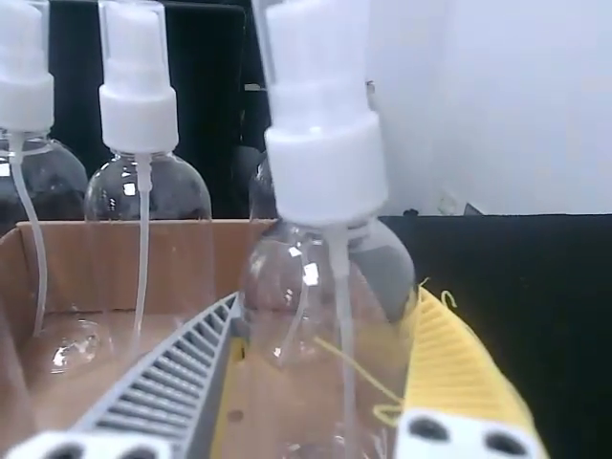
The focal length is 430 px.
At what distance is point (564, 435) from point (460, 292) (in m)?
0.114

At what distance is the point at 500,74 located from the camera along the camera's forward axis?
3.662ft

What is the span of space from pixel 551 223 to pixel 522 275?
119 millimetres

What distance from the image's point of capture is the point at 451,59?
1338 mm

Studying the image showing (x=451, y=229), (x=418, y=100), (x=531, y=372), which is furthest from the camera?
(x=418, y=100)

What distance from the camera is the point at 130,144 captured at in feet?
0.459

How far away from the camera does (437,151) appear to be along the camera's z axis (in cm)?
145.8

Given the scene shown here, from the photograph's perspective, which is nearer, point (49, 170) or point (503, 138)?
point (49, 170)

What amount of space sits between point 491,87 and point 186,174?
1.204 m

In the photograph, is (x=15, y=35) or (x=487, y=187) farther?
(x=487, y=187)

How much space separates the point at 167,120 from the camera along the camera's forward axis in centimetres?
14.1

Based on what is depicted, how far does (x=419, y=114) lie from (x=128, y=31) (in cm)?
154.9

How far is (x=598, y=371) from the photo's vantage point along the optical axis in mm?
233

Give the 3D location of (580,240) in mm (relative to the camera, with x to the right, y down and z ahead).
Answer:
(249, 15, 380)

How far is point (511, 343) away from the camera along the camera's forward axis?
249mm

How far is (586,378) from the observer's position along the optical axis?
22.7cm

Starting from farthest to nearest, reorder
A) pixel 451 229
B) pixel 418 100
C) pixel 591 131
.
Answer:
1. pixel 418 100
2. pixel 591 131
3. pixel 451 229

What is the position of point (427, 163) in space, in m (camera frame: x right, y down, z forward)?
(0.466, -0.209, 1.523)

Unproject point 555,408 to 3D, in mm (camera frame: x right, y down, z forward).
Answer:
(124, 88, 207)

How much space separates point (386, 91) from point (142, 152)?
1.670 meters

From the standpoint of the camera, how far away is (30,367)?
0.202m

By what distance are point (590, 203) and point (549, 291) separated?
0.677 metres

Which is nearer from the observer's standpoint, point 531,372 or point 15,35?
point 15,35
